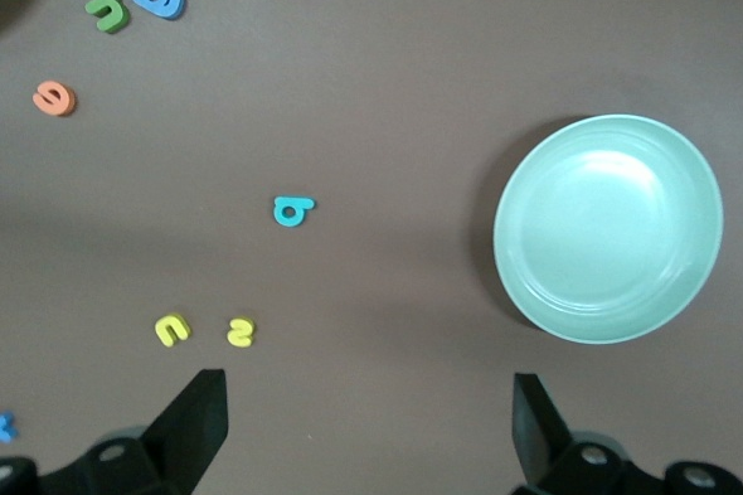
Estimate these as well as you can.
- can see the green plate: true
